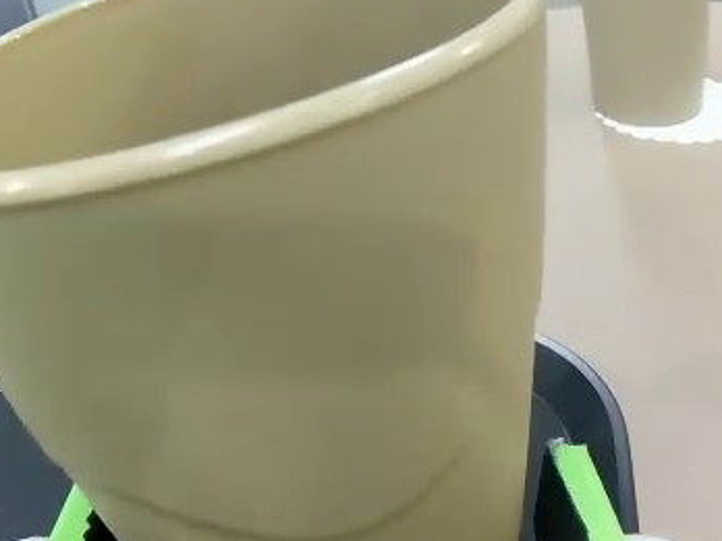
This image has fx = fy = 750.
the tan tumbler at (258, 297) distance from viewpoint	6.5 cm
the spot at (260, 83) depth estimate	11.6 cm
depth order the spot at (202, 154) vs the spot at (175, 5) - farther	The spot at (175, 5)
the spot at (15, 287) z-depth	6.4 cm
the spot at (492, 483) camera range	10.1 cm
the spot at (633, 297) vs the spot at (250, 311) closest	The spot at (250, 311)
